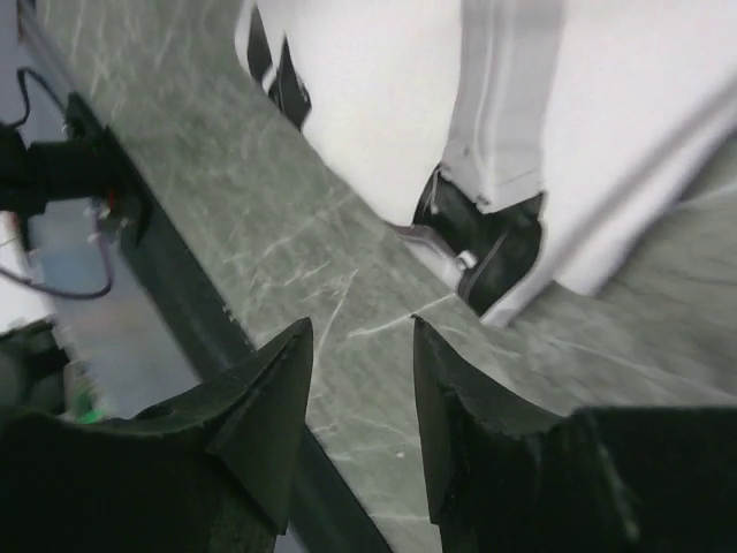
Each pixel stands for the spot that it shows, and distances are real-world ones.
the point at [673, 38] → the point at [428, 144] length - 9.3 centimeters
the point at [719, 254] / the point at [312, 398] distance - 27.4 centimeters
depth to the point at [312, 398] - 34.6 centimeters
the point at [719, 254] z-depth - 15.4 centimeters
